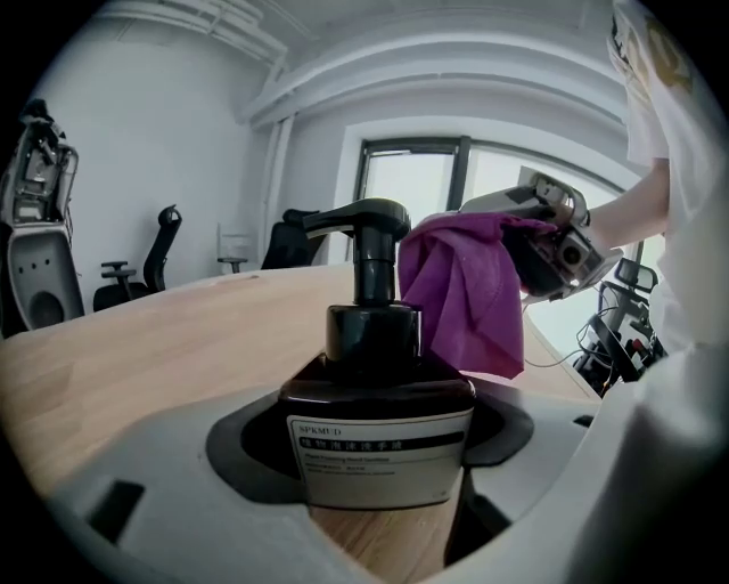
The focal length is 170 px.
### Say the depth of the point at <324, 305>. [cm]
31.1 centimeters

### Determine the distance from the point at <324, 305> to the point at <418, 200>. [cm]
143.8 centimeters

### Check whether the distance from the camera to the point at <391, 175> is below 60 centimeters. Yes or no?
no

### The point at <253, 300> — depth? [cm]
27.6 centimeters

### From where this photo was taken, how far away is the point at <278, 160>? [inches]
51.8 inches

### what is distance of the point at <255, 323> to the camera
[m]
0.214 meters

